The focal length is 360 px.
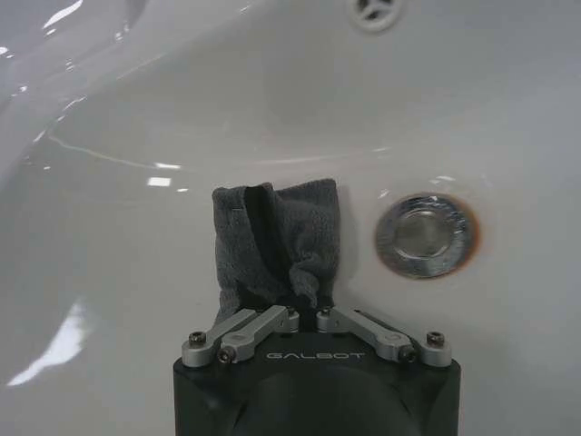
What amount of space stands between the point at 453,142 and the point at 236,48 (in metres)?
0.156

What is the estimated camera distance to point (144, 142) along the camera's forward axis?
0.285 meters

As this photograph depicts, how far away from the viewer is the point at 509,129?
0.215 m

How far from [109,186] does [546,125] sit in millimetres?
309

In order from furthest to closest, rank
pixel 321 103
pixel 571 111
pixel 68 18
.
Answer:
pixel 68 18 → pixel 321 103 → pixel 571 111

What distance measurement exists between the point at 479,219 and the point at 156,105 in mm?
241

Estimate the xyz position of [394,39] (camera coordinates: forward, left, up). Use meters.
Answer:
(0.211, -0.065, 0.108)

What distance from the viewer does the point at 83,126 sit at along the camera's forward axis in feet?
0.907

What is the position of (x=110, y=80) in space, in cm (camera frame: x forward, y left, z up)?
(26.8, 13.4, 10.7)

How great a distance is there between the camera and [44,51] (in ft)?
1.031

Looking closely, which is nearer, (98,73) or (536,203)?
(536,203)

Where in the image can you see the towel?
[277,238]

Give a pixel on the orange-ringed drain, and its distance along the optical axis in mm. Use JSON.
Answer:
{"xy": [426, 234], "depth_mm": 228}

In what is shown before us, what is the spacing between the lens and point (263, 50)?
232mm

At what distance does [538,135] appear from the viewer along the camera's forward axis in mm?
208

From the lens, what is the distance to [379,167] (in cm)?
25.0

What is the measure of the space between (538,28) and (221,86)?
0.193m

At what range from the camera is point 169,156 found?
0.289 m

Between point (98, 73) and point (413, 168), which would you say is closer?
point (413, 168)
